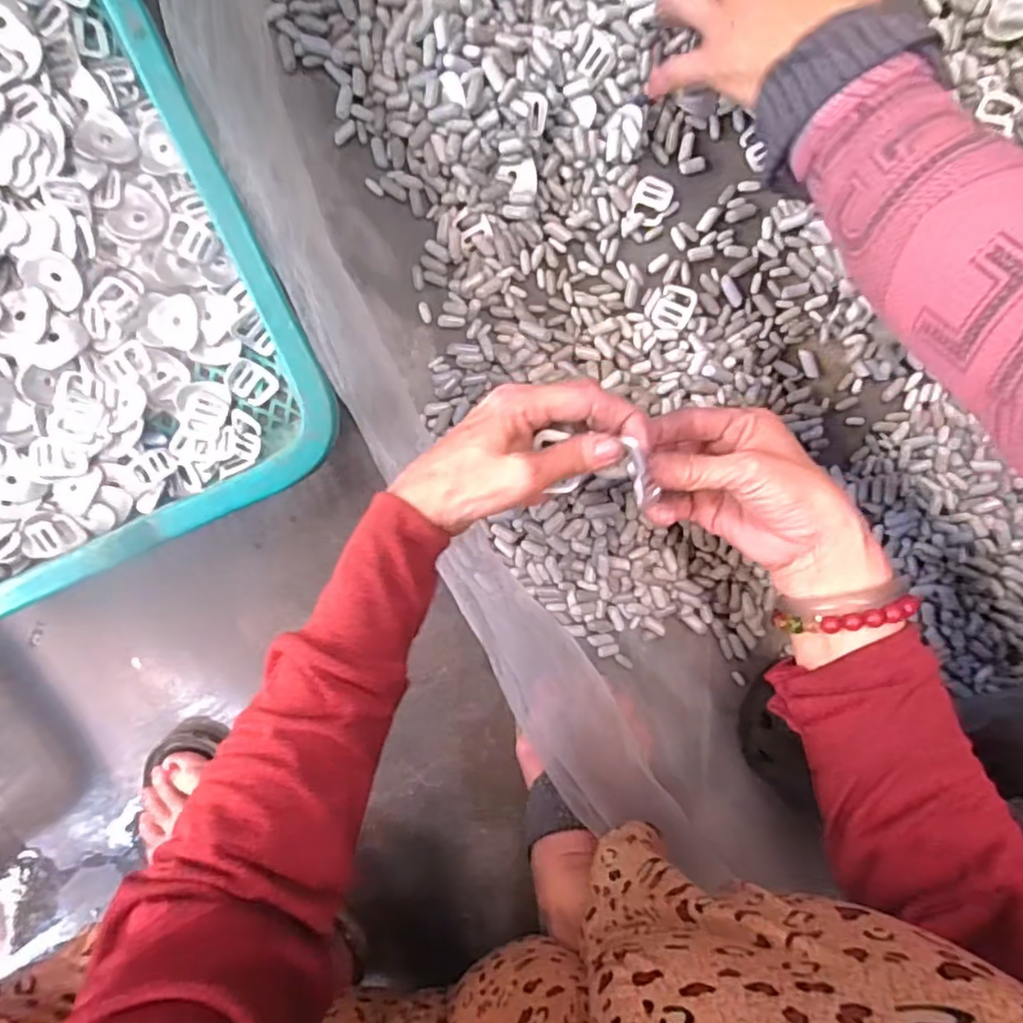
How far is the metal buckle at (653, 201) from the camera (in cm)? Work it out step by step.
Edges: (652, 175), (652, 226)
Real span ≈ 3.6 cm
Span in pixels = 226 - 175 = 51 px
Focal length ≈ 630 px
Distance from the camera = focal length * real span / span in pixels = 630 * 3.6 / 51 = 44.5 cm
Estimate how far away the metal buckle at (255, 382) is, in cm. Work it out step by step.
Edges: (230, 366), (272, 397)
Real span ≈ 3.8 cm
Span in pixels = sqrt((272 - 230)^2 + (397 - 366)^2) = 52 px
Distance from the camera = focal length * real span / span in pixels = 630 * 3.8 / 52 = 46.0 cm
